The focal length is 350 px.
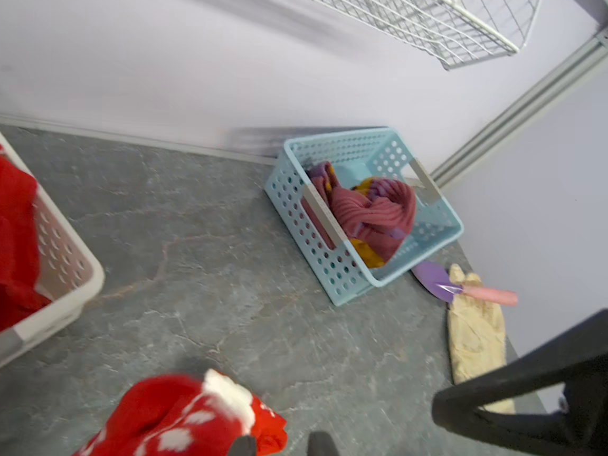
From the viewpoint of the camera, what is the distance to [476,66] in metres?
0.61

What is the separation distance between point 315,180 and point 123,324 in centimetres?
30.0

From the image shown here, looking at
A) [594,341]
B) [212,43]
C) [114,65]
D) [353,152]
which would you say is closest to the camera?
[594,341]

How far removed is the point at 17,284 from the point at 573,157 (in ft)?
2.70

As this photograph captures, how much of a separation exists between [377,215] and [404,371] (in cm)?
20.4

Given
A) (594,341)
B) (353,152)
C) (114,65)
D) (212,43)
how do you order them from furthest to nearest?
(353,152), (212,43), (114,65), (594,341)

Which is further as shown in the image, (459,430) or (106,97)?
(106,97)

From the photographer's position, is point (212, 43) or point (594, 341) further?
point (212, 43)

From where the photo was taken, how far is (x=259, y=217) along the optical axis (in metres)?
0.48

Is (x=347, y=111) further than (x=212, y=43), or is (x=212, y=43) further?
(x=347, y=111)

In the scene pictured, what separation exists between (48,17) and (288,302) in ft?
1.19

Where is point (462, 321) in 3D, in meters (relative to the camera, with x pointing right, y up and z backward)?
(0.260, -0.147, -0.606)

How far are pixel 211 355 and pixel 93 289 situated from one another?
14.5 cm

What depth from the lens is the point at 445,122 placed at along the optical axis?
2.358 ft

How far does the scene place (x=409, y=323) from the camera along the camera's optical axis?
545mm

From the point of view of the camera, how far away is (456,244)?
755mm

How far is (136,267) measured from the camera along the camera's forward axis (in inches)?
13.71

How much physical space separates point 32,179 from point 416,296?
0.53m

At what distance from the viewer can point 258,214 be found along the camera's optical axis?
485 millimetres

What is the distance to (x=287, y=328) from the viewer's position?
41.6 cm

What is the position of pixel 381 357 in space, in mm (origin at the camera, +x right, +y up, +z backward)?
(102, -163, -476)

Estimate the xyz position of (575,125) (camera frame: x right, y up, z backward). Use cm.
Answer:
(47.3, 16.6, -68.1)

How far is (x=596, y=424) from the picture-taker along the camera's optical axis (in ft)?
0.43
